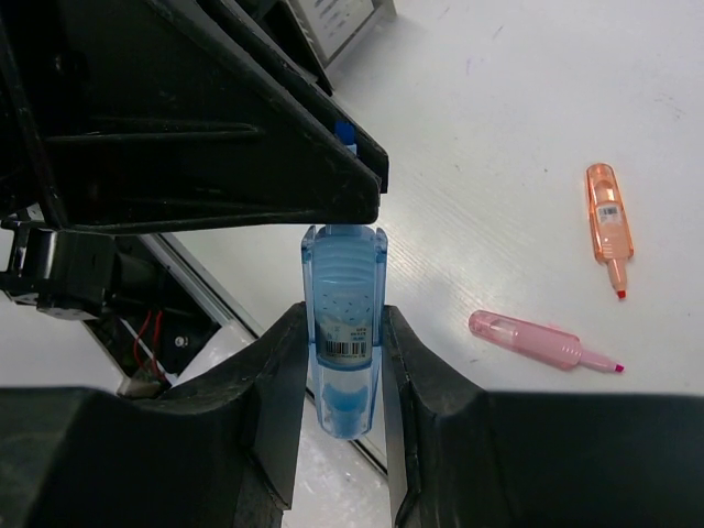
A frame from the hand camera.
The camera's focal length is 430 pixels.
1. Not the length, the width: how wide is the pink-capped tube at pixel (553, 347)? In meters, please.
0.027 m.
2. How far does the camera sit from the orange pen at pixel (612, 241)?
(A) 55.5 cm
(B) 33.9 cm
B
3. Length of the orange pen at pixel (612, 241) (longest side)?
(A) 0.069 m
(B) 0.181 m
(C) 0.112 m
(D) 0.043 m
C
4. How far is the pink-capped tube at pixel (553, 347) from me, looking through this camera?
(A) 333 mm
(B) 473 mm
A
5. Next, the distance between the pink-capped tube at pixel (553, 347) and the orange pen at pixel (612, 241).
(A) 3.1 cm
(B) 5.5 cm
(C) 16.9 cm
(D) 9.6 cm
D
